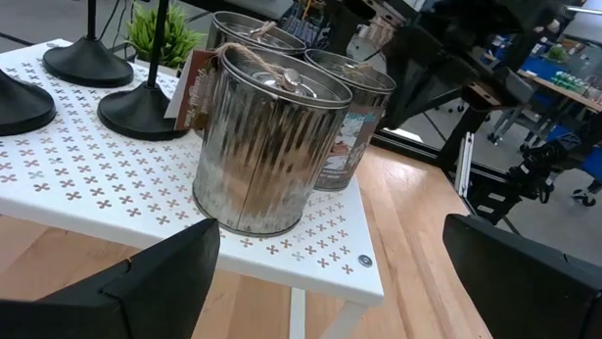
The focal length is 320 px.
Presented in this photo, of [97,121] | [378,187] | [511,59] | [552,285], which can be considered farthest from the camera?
[511,59]

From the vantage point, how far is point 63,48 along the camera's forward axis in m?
0.28

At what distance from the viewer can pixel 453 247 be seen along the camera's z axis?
0.10 metres

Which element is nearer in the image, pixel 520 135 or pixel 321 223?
pixel 321 223

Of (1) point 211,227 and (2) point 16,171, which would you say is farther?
(2) point 16,171

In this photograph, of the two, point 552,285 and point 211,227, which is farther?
point 211,227

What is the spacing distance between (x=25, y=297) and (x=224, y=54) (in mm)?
250

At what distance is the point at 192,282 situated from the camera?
0.09 meters

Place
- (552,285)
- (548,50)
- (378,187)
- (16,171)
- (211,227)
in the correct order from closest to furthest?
(552,285), (211,227), (16,171), (378,187), (548,50)

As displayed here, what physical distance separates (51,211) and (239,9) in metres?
0.92

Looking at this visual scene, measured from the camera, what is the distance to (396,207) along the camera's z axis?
21.89 inches

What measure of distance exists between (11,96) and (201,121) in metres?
0.12

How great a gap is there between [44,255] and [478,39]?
1.368 ft

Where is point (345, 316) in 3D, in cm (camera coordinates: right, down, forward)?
(2.8, 9.3, 19.8)

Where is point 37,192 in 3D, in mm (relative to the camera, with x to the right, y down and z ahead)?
(-138, 12, 164)

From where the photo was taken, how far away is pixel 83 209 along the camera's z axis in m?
0.17

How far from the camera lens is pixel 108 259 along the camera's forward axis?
0.966ft

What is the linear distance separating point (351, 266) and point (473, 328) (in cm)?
28.6

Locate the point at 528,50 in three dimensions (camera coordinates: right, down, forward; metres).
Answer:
(0.452, -0.237, 0.626)

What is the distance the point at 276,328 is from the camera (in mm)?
295

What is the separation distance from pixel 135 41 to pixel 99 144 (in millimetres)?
393

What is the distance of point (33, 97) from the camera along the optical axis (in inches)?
8.32

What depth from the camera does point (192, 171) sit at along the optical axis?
0.22 meters
